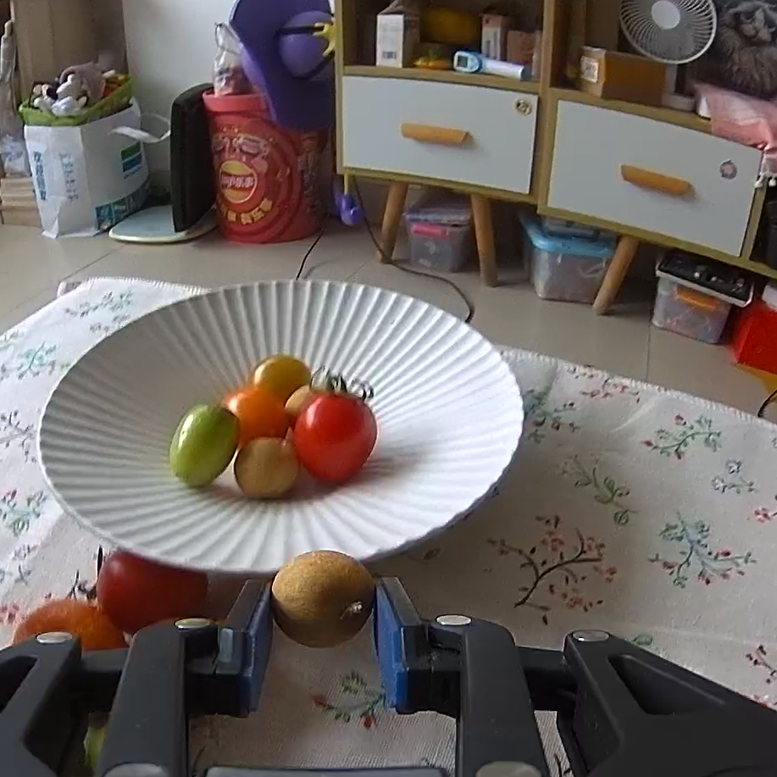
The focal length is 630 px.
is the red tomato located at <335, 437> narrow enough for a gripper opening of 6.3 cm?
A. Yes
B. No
A.
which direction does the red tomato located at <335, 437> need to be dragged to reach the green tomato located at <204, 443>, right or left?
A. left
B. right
A.
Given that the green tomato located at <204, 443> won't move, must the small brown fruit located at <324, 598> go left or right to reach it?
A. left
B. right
A.
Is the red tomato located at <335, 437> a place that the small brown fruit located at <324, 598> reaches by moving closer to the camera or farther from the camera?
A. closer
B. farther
B.
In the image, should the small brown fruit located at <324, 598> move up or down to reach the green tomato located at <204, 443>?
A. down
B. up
B.
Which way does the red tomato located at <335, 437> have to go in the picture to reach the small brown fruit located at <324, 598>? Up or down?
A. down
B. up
A.
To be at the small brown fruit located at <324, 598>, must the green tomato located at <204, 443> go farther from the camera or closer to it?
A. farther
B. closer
B.
